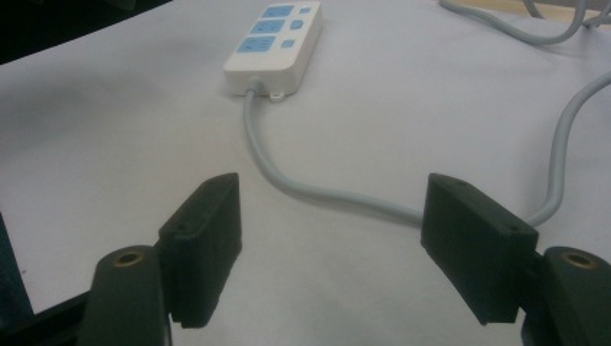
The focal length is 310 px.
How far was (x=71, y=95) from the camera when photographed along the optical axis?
0.339 metres

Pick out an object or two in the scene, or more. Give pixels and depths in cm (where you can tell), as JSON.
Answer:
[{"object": "cable", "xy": [317, 189]}, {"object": "strip", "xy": [275, 43], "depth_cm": 30.0}]

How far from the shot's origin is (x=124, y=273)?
6.1 centimetres

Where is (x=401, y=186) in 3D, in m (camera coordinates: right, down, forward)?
(0.064, 0.009, 0.207)

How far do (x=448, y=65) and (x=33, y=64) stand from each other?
19.75 inches

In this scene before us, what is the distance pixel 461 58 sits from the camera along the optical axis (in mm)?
298

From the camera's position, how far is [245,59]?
292 millimetres

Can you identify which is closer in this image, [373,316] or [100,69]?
[373,316]

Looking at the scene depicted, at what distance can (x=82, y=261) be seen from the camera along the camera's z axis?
197mm

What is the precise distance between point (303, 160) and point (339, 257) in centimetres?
8.2

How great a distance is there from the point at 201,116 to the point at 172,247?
0.784 ft

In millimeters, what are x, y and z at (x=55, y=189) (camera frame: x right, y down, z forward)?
(-196, 13, 244)

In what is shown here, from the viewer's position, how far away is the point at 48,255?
0.203m

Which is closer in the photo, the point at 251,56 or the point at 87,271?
the point at 87,271

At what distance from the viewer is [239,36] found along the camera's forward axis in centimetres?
38.6

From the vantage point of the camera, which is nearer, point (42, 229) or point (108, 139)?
point (42, 229)

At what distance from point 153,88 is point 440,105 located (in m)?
0.281

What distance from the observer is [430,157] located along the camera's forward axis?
0.220 meters
